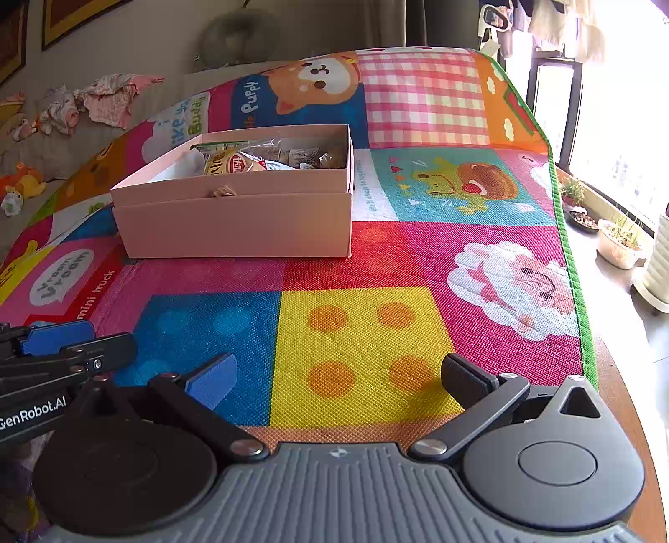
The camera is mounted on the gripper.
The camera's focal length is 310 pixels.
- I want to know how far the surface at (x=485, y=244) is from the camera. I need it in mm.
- Roughly 253 mm from the viewpoint.
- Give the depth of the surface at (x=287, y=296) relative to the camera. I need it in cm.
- Close to 20.0 cm.
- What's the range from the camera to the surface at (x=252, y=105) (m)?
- Maybe 0.400 m.
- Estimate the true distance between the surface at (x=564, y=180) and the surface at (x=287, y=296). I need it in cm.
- Looks like 223.6 cm.
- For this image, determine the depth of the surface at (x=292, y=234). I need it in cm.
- Somewhere near 21.6 cm.
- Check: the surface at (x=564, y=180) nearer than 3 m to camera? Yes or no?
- yes
